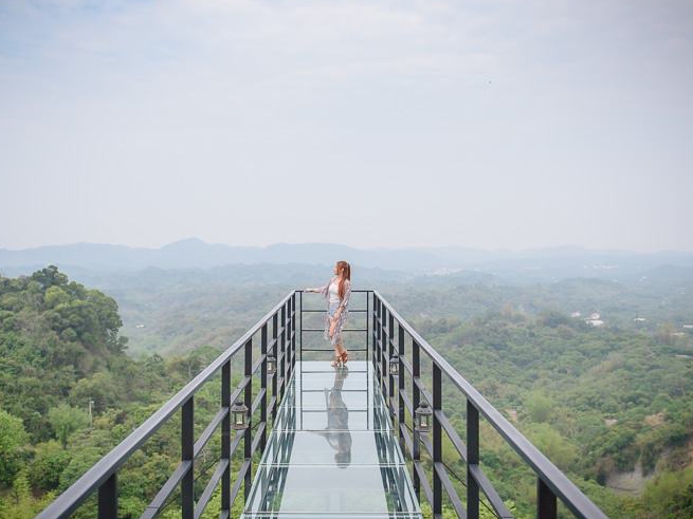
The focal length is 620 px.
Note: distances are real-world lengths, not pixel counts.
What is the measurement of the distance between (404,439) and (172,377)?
4171cm

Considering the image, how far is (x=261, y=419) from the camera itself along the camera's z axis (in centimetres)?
437

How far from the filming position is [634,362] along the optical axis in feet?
151

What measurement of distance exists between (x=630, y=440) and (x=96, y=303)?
1538 inches

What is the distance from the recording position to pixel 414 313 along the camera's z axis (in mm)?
55927

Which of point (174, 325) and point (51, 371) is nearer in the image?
point (51, 371)

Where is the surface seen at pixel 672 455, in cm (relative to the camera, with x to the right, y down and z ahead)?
(1817, 1097, 3569)

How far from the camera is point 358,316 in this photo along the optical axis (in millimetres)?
29426

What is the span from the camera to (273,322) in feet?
16.0

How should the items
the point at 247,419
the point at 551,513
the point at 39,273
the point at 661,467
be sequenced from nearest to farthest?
the point at 551,513 < the point at 247,419 < the point at 661,467 < the point at 39,273

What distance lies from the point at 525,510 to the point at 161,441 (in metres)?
15.7

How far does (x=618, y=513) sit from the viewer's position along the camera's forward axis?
2793cm

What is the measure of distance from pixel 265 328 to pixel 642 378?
149ft

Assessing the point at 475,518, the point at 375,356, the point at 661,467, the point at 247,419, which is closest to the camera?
the point at 475,518

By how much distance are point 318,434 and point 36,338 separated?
4803cm

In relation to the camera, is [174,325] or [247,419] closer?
[247,419]

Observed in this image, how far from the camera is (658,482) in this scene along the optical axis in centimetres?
3373

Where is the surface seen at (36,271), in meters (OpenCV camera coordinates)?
(-26.47, 1.02, 51.80)

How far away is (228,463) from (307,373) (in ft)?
15.7

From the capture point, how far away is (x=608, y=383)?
44.9 meters

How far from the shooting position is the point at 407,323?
12.5 feet

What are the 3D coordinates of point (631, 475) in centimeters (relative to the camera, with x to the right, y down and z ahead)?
(1618, 1233, 3629)

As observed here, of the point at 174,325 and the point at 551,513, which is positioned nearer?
the point at 551,513
